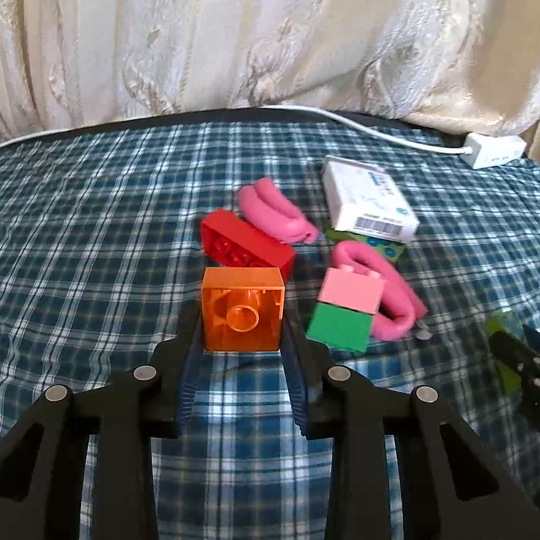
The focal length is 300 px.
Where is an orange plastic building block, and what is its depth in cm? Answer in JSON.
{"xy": [243, 302], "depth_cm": 10.8}
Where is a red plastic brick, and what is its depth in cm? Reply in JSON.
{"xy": [232, 241], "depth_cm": 18.7}
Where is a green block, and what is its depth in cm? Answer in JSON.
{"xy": [337, 326], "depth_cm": 13.9}
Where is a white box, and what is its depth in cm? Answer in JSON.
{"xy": [366, 204], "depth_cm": 19.8}
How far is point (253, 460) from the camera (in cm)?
12.1
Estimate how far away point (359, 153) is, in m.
0.320
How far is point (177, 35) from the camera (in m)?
0.311
